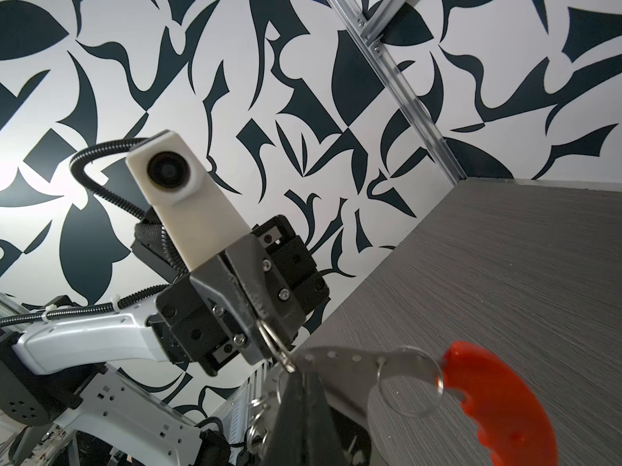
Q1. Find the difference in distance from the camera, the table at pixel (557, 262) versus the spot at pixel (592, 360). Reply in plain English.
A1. Roughly 9.4 cm farther from the camera.

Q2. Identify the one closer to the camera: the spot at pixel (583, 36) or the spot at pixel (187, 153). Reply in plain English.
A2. That's the spot at pixel (187, 153).

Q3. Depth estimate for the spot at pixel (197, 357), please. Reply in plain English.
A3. I'd say 16.8 cm.

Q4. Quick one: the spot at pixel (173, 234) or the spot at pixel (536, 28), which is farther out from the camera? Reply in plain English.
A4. The spot at pixel (536, 28) is deeper.

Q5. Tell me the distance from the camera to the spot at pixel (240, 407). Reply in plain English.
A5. It's about 69.7 cm away.

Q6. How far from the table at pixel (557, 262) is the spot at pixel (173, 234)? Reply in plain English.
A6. Best guess: 48.0 cm.

